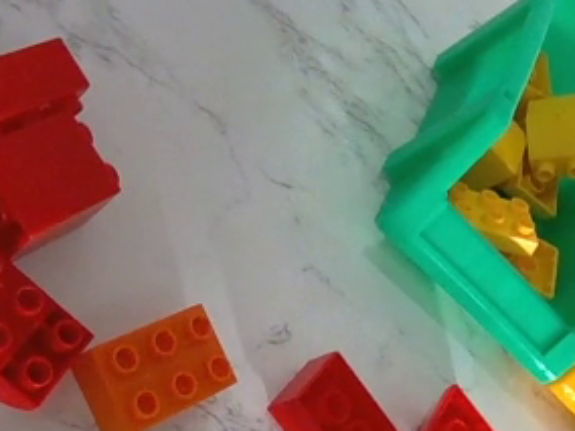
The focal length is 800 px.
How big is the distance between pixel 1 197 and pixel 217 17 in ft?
0.537

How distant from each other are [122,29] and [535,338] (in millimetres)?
230

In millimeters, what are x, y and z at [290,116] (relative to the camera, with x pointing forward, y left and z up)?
(375, -1, 45)

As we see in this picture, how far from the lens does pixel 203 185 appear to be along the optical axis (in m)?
0.329

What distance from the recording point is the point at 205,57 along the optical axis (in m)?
0.356

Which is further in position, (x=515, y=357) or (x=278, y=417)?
(x=515, y=357)

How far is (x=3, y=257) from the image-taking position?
0.242 metres

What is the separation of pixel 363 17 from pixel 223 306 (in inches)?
7.85

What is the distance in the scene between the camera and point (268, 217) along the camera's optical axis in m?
0.344

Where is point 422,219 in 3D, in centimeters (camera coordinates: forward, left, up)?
(34.4, -5.8, -0.2)

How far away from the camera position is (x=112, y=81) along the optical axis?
32.0 centimetres

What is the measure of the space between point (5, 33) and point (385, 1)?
22.9cm

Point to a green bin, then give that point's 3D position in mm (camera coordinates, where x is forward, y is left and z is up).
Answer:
(452, 219), at (349, -72, -2)

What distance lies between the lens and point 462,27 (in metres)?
0.497

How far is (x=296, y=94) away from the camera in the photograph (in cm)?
38.4

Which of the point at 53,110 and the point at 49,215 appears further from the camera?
the point at 53,110

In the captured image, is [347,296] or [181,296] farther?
[347,296]

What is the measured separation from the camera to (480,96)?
0.377 meters
